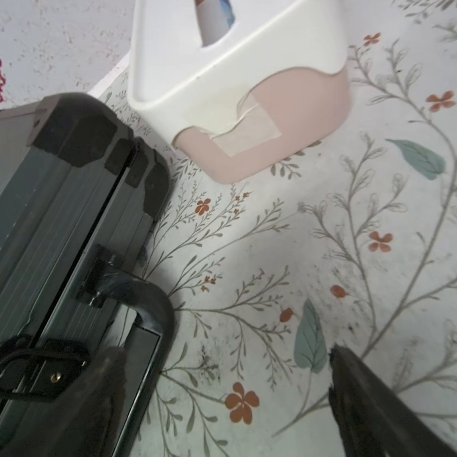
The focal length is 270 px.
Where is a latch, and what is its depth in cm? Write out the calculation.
Position in the image: (21, 372)
Endpoints: (30, 400), (34, 348)
Span in the image = √((34 − 30)² + (400 − 348)²) = 52 px
Real span ≈ 2.9 cm
Distance = focal length × real span / span in the image = 270 × 2.9 / 52 = 15.1 cm
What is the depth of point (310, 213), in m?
0.170
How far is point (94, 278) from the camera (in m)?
0.185
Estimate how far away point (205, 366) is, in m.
0.163
